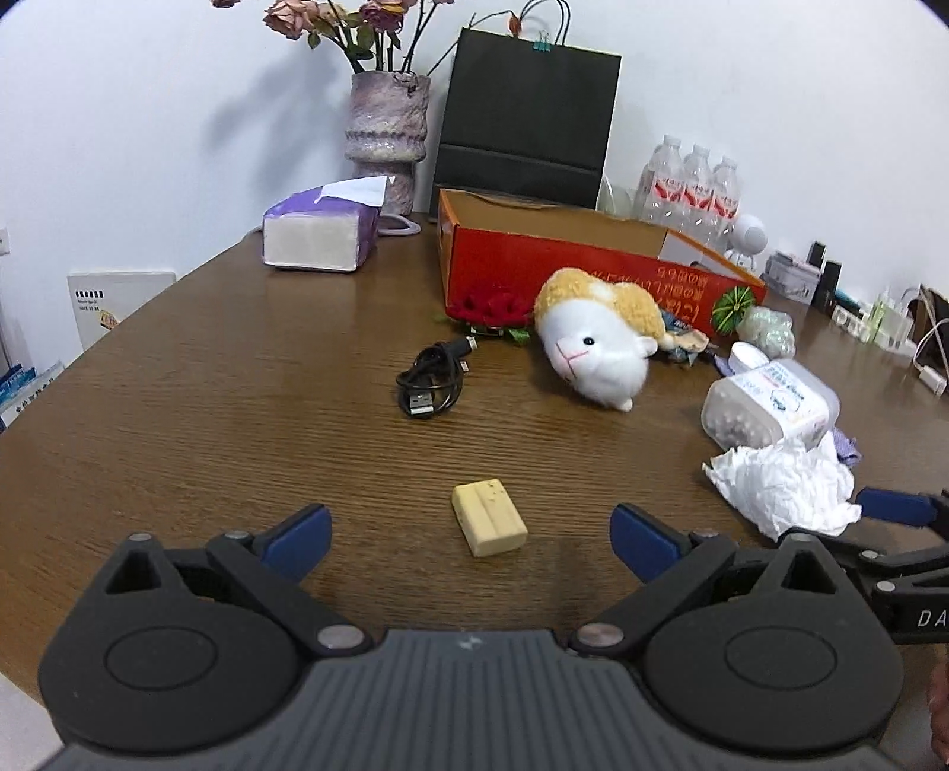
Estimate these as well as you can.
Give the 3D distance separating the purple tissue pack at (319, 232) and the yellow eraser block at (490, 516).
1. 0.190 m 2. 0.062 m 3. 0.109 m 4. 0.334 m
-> 4.
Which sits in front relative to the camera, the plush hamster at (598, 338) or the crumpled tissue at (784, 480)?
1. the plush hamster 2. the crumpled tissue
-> 2.
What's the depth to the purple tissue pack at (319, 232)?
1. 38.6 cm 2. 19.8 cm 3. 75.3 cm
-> 1.
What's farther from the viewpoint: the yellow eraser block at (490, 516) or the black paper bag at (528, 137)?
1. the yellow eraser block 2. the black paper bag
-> 2.
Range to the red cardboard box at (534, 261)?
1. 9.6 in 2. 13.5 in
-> 2.
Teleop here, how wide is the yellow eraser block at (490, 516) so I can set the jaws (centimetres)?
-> 2.4 cm
